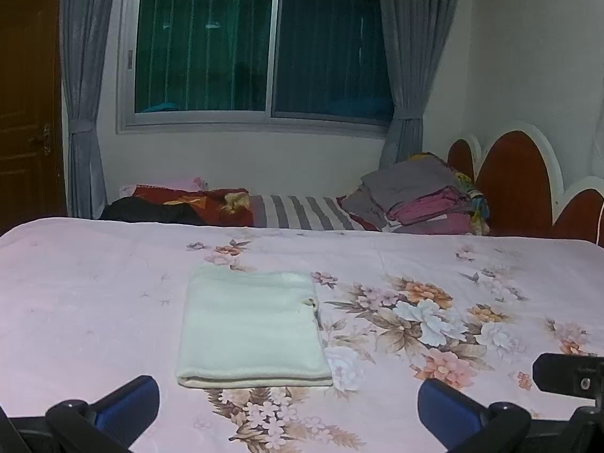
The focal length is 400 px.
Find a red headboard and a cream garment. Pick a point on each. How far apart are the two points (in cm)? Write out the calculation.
Red headboard: at (514, 185), depth ≈ 168.4 cm
Cream garment: at (253, 328), depth ≈ 53.3 cm
Gap across the image ≈ 126.5 cm
Depth gap = 168.4 - 53.3 = 115.1 cm
Straight-line distance = √(gap across the image² + depth gap²) = √(126.5² + 115.1²) = 171.0 cm
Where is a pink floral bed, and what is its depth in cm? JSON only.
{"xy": [32, 308], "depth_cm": 51.7}
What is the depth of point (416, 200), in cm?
181.6
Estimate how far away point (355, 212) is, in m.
2.065
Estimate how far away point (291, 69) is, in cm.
209.7
